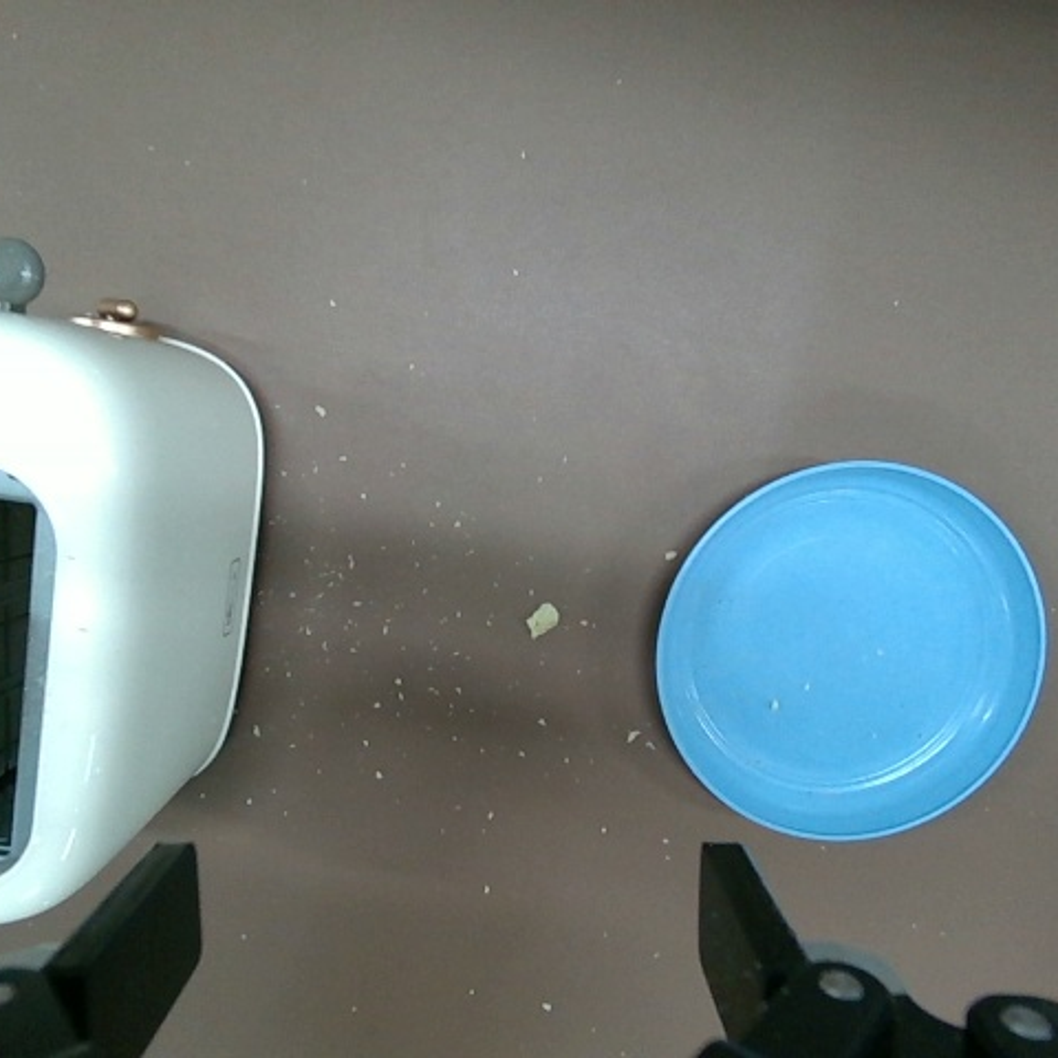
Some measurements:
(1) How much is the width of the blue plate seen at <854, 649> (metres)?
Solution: 0.198
